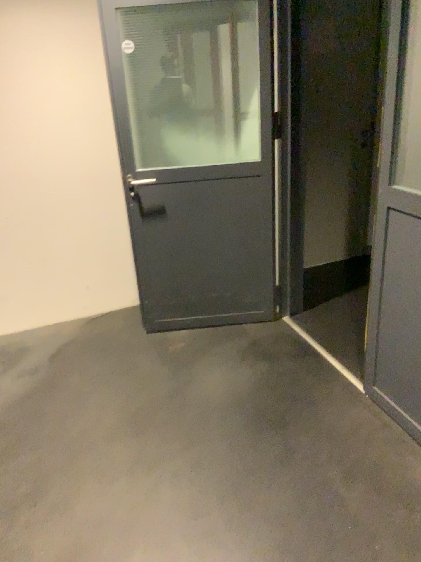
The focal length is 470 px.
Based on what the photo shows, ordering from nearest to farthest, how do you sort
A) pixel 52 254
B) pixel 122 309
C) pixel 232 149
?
1. pixel 232 149
2. pixel 52 254
3. pixel 122 309

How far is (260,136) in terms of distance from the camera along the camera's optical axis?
8.57ft

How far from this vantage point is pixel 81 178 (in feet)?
9.95

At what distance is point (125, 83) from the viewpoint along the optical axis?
248cm

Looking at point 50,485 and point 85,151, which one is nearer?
point 50,485

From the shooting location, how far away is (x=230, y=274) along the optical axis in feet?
9.57

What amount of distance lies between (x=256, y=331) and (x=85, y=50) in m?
1.99

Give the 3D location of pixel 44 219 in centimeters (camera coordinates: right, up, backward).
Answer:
(-107, 36, -303)

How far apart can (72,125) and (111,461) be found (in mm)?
1983

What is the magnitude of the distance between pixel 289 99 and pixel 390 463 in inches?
75.6

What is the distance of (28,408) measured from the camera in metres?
2.44

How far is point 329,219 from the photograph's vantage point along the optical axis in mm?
3826

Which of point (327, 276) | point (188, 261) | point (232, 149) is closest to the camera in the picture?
point (232, 149)

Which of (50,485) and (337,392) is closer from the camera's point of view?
(50,485)

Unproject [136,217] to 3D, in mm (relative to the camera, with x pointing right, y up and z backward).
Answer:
(-430, 336, -2736)

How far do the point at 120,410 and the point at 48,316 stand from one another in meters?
1.19

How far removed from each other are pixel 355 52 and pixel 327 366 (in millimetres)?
2295

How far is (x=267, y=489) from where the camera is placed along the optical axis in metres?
1.83

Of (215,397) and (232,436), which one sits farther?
(215,397)

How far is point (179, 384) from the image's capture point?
2.54m

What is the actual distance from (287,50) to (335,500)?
7.20 ft

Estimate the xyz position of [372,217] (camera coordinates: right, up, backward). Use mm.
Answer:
(691, 243, -1983)

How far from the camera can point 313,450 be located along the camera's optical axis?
79.0 inches
